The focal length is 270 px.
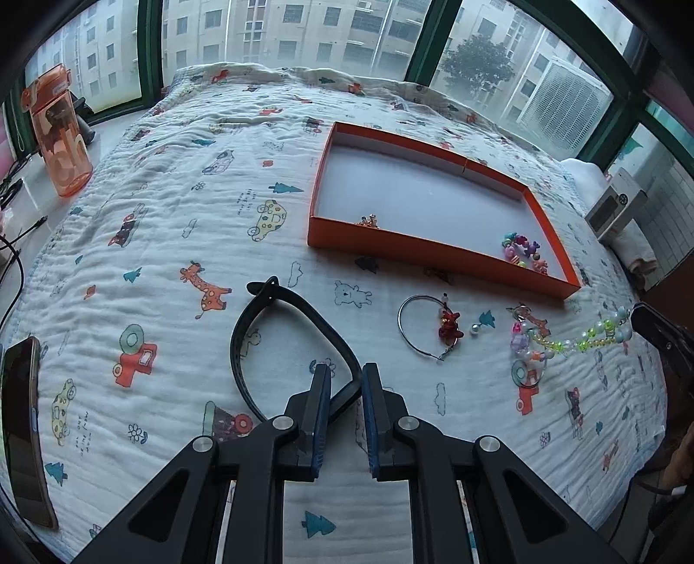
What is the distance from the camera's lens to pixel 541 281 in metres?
0.216

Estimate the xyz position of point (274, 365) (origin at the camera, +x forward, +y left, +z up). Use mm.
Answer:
(152, 44, -38)

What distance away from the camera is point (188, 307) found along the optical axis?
15.9cm

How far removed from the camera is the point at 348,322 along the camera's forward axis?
0.177 metres

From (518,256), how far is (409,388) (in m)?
0.214

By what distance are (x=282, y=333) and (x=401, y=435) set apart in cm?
10.9

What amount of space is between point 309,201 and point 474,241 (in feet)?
0.557

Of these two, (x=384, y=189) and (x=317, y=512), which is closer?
(x=317, y=512)

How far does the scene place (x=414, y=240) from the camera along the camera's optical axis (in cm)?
18.8

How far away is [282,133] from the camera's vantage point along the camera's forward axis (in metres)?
0.292

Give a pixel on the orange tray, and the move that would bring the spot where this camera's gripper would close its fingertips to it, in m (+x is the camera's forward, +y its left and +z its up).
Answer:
[434,252], offset (0.068, -0.068, 0.074)

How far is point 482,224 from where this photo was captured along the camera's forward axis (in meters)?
0.271

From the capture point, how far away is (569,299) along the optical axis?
0.819 ft

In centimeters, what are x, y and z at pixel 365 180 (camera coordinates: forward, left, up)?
(26.3, -1.9, 12.9)

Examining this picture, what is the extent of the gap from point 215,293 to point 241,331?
3.7cm

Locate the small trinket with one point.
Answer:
(369, 222)

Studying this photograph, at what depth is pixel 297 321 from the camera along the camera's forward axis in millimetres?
171

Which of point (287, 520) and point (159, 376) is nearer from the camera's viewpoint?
point (287, 520)

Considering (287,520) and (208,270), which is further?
(208,270)

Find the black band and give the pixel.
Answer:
[278, 347]
